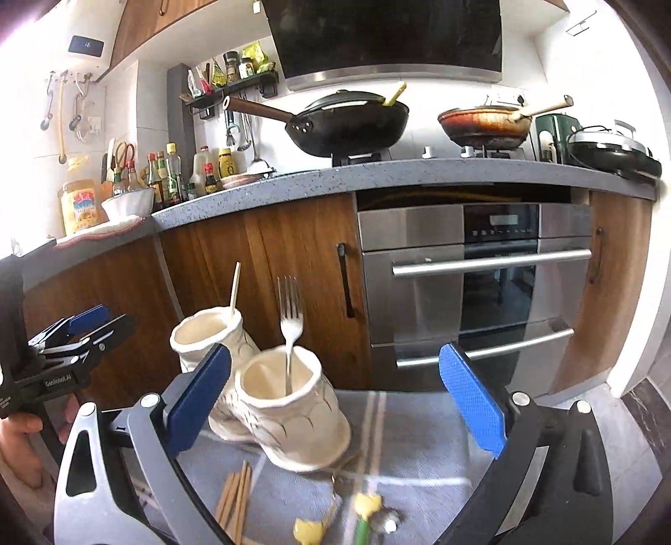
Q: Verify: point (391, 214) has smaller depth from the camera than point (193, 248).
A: Yes
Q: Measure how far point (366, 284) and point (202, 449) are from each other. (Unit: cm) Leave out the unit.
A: 40.1
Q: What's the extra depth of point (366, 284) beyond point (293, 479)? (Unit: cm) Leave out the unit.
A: 29.2
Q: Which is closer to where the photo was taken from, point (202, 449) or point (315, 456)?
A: point (315, 456)
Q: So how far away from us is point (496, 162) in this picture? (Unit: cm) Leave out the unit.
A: 35.7
